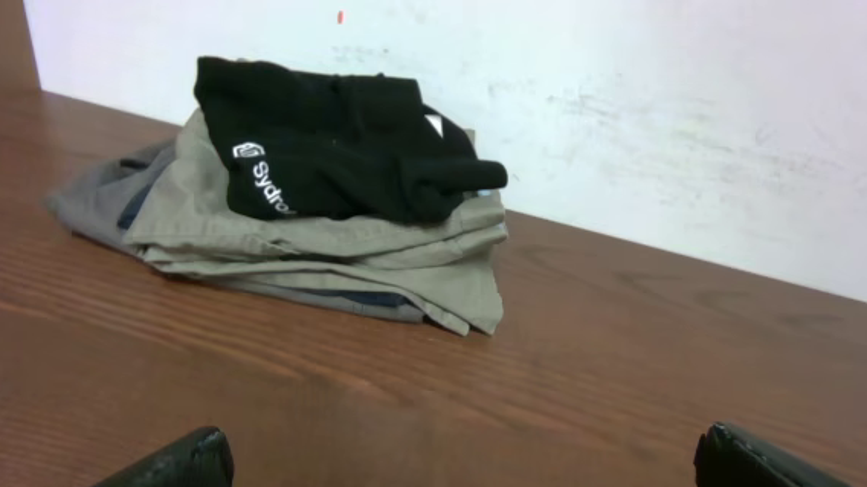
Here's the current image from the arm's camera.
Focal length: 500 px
Prompt: Could you estimate how far the grey cloth located at (87, 206) is from the fingertips of the gripper (meters)? Use a full sentence.
Response: The grey cloth located at (87, 206) is located 0.404m from the end effector's fingertips.

